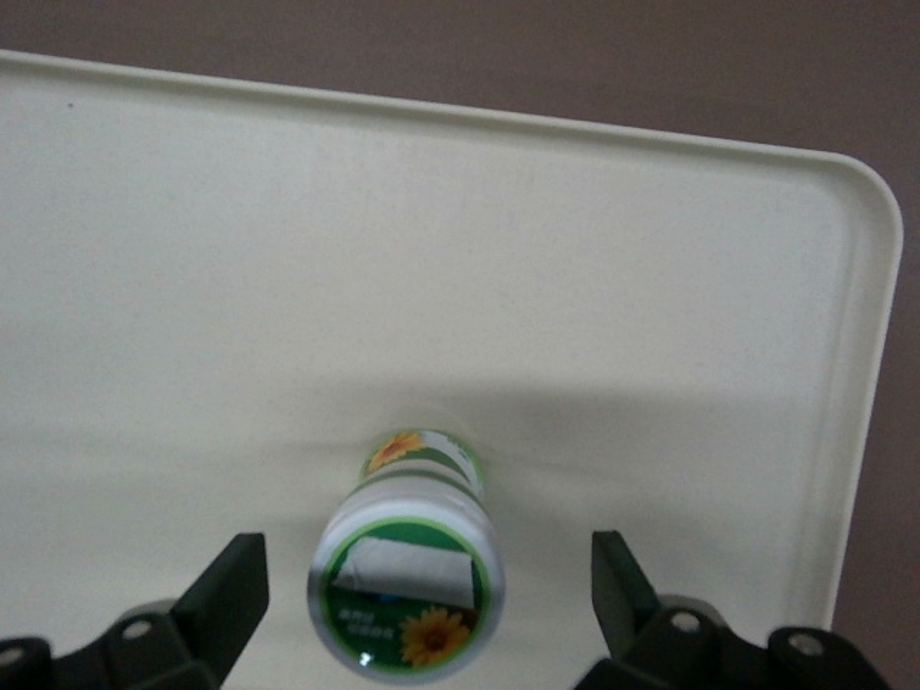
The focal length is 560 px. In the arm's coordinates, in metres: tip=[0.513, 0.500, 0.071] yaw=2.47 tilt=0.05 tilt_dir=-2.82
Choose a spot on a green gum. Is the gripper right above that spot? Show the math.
Green gum: at (413, 572)
Spot straight below the gripper: (431, 536)
Error right in the image ≈ -0.005 m
Error up in the image ≈ -0.007 m
Image right, in the arm's axes = (cos(yaw), sin(yaw)) = (cos(2.47), sin(2.47)) = (-0.783, 0.622)
Image up, in the arm's axes = (-sin(yaw), cos(yaw)) = (-0.622, -0.783)
Move = error right × image right + error up × image up = -0.005 × (-0.783, 0.622) + (-0.007) × (-0.622, -0.783) = (0.008, 0.002) m
Goal = tip + move = (0.513, 0.500) + (0.008, 0.002) = (0.521, 0.502) m
Length of the move = √(0.008² + 0.002²) = 0.008 m
Lined up (within 0.02 m)? 0.008 < 0.02, so yes
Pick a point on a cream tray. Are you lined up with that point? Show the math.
Cream tray: at (433, 217)
Spot straight below the gripper: (431, 536)
Error right in the image ≈ 0.000 m
Error up in the image ≈ 0.097 m
Image right, in the arm's axes = (cos(yaw), sin(yaw)) = (cos(2.47), sin(2.47)) = (-0.783, 0.622)
Image up, in the arm's axes = (-sin(yaw), cos(yaw)) = (-0.622, -0.783)
Move = error right × image right + error up × image up = 0.000 × (-0.783, 0.622) + 0.097 × (-0.622, -0.783) = (-0.060, -0.076) m
Goal = tip + move = (0.513, 0.500) + (-0.060, -0.076) = (0.453, 0.424) m
Length of the move = √((-0.060)² + (-0.076)²) = 0.097 m
Lined up (within 0.02 m)? 0.097 ≥ 0.02, so no
